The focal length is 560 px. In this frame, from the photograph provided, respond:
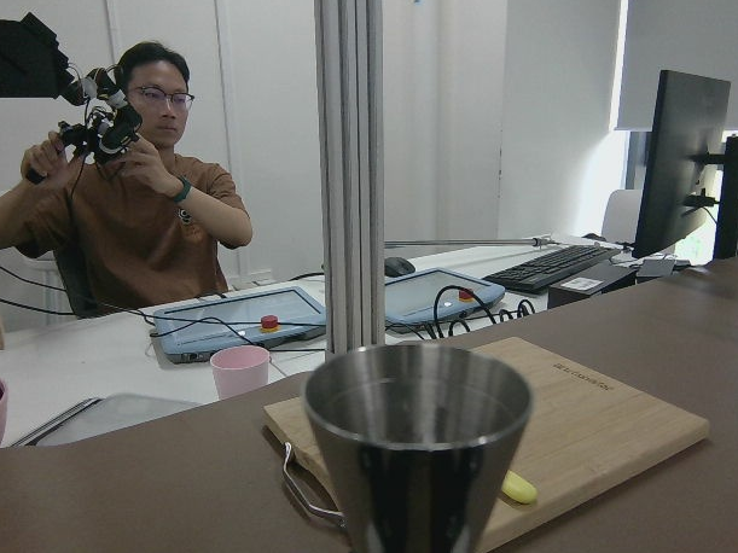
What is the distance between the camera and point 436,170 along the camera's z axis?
2698mm

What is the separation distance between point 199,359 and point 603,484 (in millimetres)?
675

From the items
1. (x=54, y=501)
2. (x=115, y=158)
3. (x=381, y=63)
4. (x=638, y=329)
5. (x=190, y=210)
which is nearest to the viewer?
(x=54, y=501)

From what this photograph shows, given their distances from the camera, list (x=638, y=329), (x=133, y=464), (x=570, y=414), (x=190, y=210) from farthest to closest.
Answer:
(x=190, y=210)
(x=638, y=329)
(x=570, y=414)
(x=133, y=464)

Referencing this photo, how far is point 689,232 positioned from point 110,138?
3.834 feet

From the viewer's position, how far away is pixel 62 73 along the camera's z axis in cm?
96.4

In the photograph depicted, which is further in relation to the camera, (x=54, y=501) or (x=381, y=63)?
(x=381, y=63)

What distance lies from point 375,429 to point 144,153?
3.730 ft

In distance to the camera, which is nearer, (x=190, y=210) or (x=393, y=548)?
(x=393, y=548)

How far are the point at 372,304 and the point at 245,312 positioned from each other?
0.508 meters

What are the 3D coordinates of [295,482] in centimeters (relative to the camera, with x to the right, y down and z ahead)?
(-5.8, 16.3, 44.4)

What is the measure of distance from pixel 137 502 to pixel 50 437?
29.2cm

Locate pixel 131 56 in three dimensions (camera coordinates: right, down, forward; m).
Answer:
(-0.560, -0.519, 1.321)

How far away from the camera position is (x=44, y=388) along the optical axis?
0.839m

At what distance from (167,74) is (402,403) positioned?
139.1cm

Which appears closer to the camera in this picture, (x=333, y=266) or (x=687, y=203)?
(x=333, y=266)

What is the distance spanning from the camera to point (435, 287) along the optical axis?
3.933 feet

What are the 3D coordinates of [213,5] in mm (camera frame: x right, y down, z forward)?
(-637, -1108, 2296)

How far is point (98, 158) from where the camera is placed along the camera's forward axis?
1069 millimetres

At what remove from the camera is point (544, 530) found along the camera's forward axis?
392mm

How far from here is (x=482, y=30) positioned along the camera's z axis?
2.367 metres

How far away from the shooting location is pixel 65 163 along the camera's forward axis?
105.0cm

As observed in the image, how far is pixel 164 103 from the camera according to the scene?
1.345 meters
